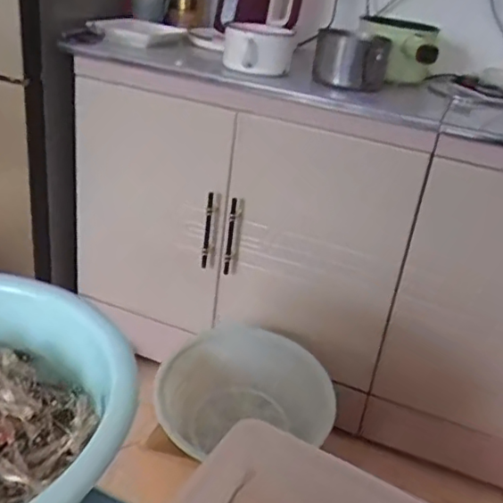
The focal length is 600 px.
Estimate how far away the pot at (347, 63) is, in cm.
110.8
